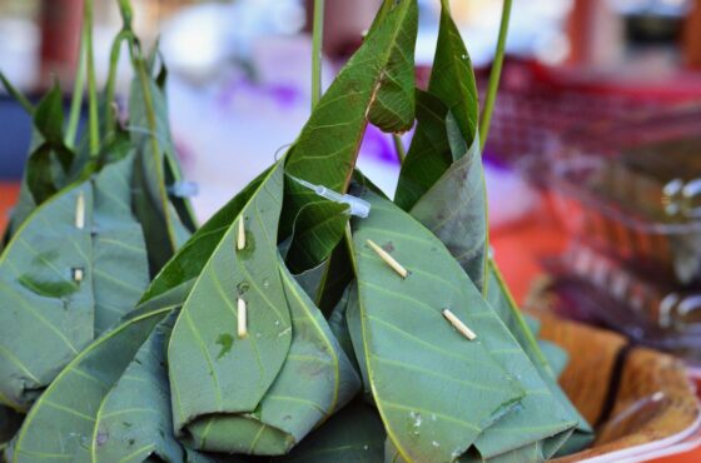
Pixel (x=603, y=371) and the folded leaf wrapper at (x=260, y=358): which one is nearer to the camera?
the folded leaf wrapper at (x=260, y=358)
Check whether the distance from the camera to the pointed stick at (x=388, y=259) exceeds 50 inches. Return a boolean.
false
What is the depth value of pixel (x=443, y=293)? Measure in inches.
23.9 inches
Can you tell how far pixel (x=158, y=362) is from the camera? Measure in inches.
24.0 inches
How far into the scene is pixel (x=403, y=366), counting from the camera? Measure in inches.
22.7 inches
